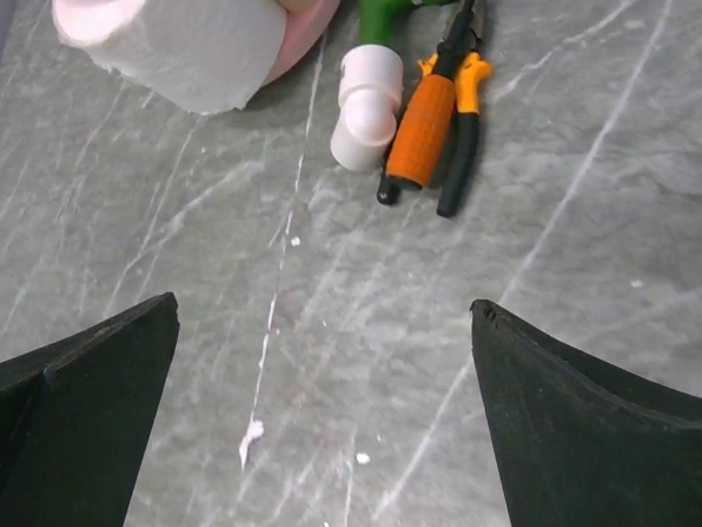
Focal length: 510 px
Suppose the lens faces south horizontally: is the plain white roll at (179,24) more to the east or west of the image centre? east
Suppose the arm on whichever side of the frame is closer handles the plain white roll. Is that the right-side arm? no
